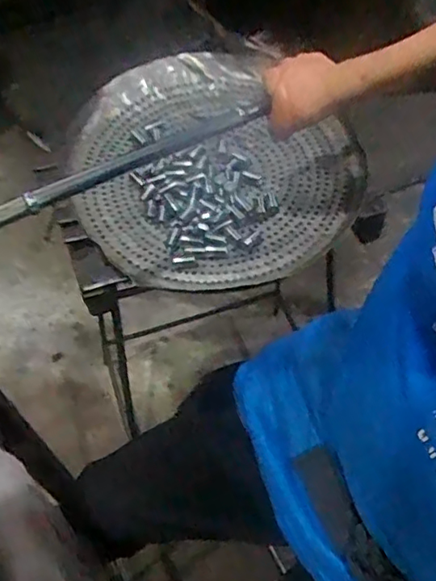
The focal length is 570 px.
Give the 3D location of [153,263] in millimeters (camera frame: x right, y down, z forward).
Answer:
(-79, -33, 721)

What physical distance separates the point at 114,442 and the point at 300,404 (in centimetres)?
81.3

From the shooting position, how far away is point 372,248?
2.667ft

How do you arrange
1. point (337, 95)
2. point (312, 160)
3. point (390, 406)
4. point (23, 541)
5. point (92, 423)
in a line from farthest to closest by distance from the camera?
point (92, 423)
point (312, 160)
point (337, 95)
point (23, 541)
point (390, 406)

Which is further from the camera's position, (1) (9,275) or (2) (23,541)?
(1) (9,275)

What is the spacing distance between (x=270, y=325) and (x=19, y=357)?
2.044 ft

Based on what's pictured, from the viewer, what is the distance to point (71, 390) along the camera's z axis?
4.623ft

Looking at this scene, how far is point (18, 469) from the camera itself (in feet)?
1.854

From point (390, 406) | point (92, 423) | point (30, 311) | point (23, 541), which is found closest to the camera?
point (390, 406)

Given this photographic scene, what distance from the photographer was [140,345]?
4.878 feet

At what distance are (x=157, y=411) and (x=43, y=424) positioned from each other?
0.264 metres

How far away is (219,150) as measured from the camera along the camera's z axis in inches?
32.12

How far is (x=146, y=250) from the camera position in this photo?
0.728m

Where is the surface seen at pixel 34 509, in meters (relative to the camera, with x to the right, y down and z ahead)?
(-0.175, 0.209, 0.546)

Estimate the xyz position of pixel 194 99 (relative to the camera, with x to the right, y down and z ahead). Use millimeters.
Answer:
(-35, -283, 878)

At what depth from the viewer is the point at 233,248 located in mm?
719

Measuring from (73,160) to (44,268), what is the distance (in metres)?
0.818

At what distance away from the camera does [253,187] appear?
2.548 ft

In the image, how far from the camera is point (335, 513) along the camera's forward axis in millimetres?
459

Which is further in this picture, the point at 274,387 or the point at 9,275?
the point at 9,275

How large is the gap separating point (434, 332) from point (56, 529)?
430mm

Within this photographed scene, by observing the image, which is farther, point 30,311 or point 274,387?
point 30,311

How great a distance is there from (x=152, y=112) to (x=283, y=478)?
57.8 centimetres
